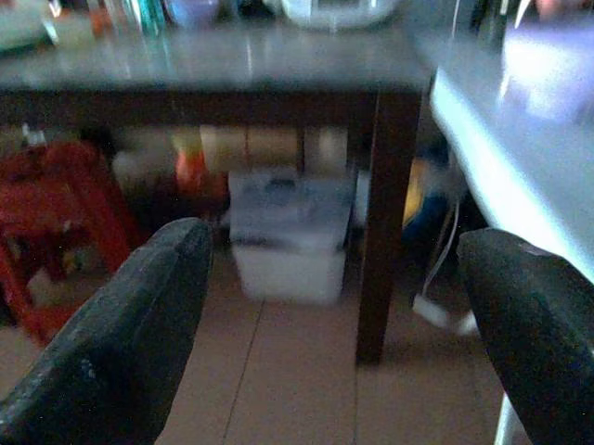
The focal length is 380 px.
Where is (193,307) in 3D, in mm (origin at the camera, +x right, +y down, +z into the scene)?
(-23, 20, 84)

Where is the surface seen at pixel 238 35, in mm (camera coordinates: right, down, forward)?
(-125, -378, 775)

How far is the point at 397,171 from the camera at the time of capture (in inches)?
22.98

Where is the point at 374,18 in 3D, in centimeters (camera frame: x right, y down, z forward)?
(15.7, -41.7, 78.1)

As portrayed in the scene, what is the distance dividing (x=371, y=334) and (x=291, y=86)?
567 mm

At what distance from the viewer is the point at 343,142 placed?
1086 millimetres

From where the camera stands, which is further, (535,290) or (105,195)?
(105,195)

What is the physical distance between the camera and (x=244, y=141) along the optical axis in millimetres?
1085

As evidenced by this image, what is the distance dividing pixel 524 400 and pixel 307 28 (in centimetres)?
86.4

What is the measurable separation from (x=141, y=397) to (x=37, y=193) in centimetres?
94.6

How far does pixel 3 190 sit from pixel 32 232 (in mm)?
109

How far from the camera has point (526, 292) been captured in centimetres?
7.2

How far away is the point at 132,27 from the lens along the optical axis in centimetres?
81.8

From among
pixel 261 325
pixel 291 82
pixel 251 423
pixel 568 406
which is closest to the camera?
pixel 568 406

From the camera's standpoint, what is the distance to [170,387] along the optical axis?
0.240ft

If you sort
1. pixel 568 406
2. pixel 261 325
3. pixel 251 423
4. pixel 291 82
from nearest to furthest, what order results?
pixel 568 406 → pixel 291 82 → pixel 251 423 → pixel 261 325

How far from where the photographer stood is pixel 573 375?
61 millimetres

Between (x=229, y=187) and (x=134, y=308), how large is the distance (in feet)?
3.73

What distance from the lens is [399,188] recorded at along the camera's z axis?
0.60 meters

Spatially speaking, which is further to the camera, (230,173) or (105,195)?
(230,173)

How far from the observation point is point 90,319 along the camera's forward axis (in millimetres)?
61

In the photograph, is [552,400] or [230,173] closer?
[552,400]

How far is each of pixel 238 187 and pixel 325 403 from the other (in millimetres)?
648
